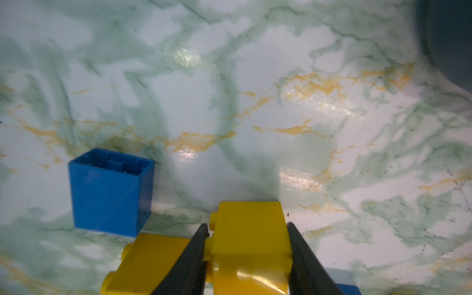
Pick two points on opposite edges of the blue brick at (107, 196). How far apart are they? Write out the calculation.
Real size ≈ 4.1 cm
Edge pixels: (102, 231), (115, 152)
Size in the image = √((115 - 102)² + (231 - 152)²) = 80 px
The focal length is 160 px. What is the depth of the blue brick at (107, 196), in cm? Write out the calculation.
Distance from the camera = focal length · real size / size in the image = 160 · 4.1 / 80 = 8.2 cm
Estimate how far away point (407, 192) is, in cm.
11.0
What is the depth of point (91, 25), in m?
0.071
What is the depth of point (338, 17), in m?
0.074
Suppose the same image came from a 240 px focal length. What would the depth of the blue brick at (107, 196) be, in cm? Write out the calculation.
Distance from the camera = focal length · real size / size in the image = 240 · 4.1 / 80 = 12.3 cm
